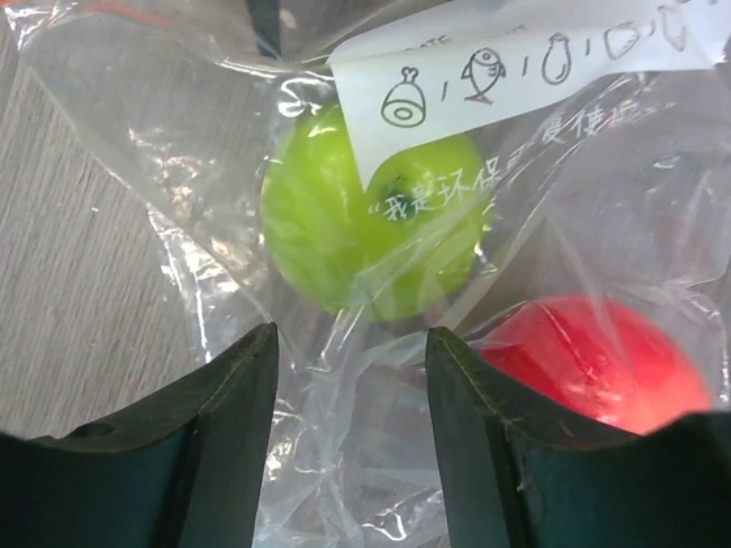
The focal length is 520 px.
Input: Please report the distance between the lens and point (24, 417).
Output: ~8 inches
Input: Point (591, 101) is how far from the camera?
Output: ~9 inches
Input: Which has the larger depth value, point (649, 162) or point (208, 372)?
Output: Point (649, 162)
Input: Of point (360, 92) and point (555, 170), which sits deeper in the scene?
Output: Point (555, 170)
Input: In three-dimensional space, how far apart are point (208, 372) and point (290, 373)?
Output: ~5 inches
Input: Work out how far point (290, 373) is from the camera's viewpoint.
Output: ~9 inches
